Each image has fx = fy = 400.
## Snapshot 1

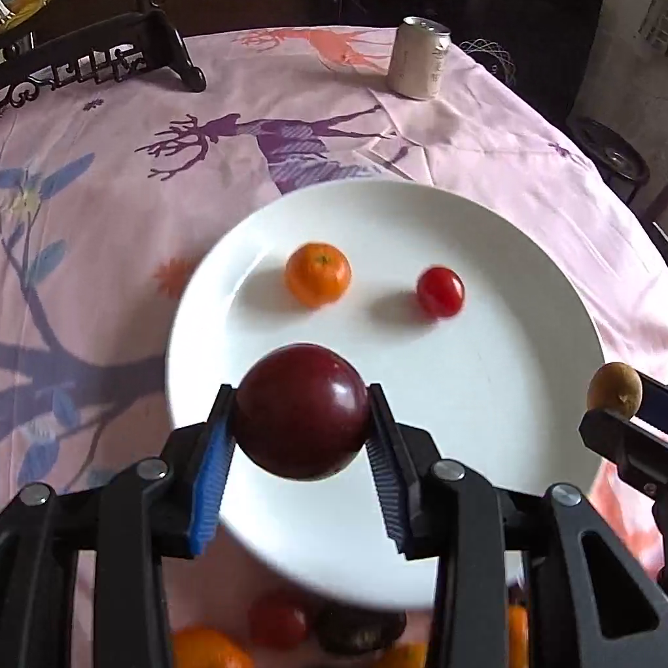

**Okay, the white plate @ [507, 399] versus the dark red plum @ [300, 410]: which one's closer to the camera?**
The dark red plum

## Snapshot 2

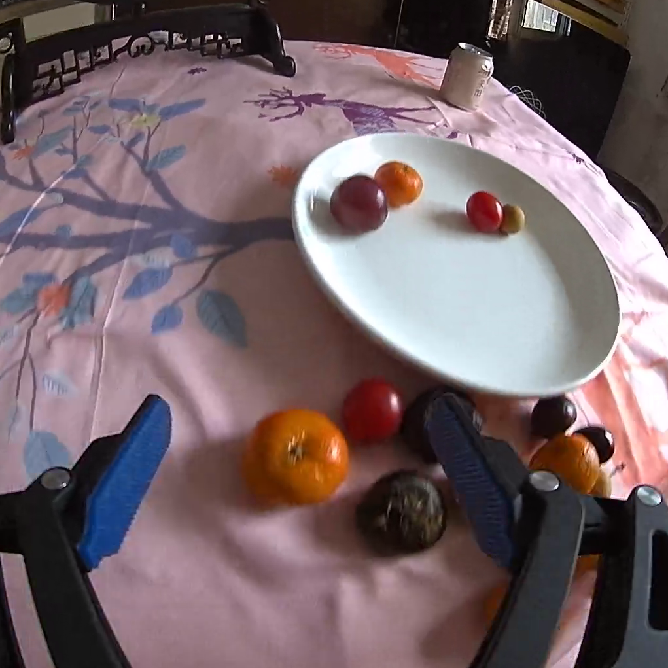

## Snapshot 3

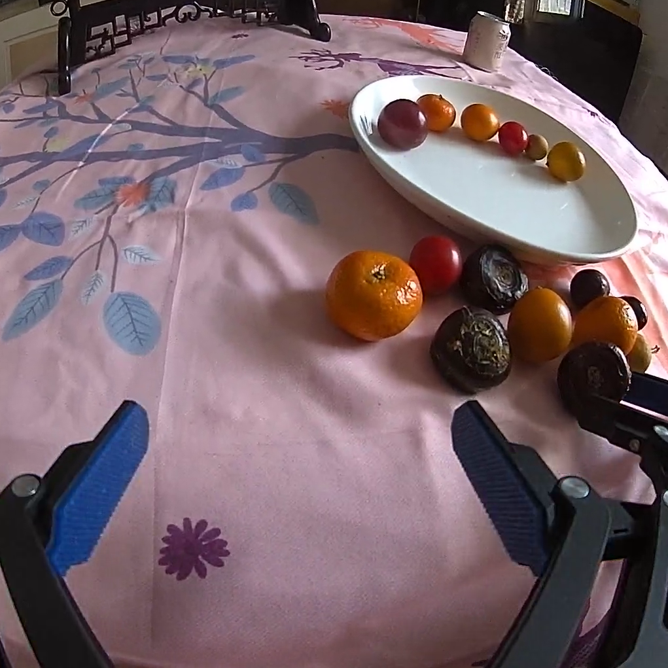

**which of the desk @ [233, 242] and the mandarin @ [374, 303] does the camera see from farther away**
The desk

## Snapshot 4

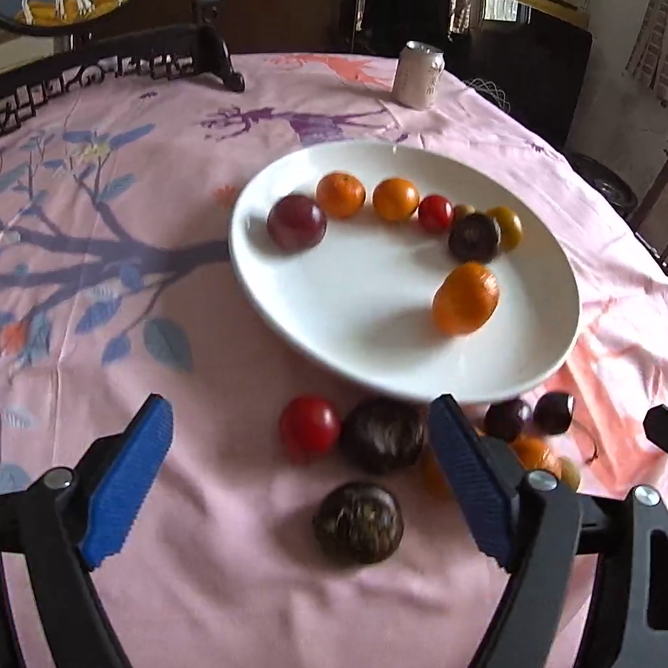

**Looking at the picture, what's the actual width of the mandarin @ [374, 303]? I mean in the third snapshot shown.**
4.6 cm

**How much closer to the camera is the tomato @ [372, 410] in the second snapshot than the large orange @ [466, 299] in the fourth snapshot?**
3.8 cm

